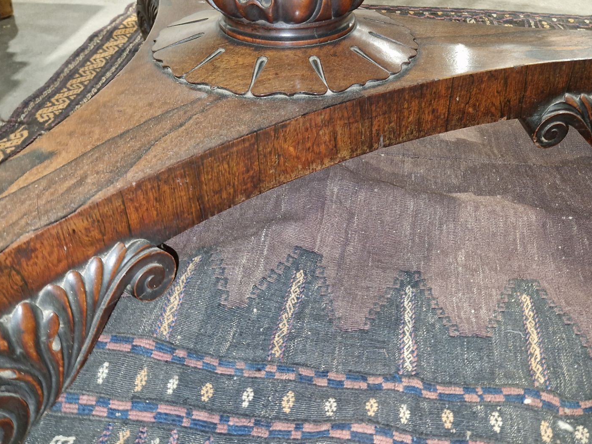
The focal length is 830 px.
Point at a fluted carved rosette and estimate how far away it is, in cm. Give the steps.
Location: (283, 66)
Endpoints: (153, 56), (415, 56)
Apparent size = 415 - 153 = 262 px
True size: about 24.6 cm
Distance = focal length * true size / apparent size = 830 * 24.6 / 262 = 77.9 cm
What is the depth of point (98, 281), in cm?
64.5
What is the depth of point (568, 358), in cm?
74.6
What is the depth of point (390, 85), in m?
0.755
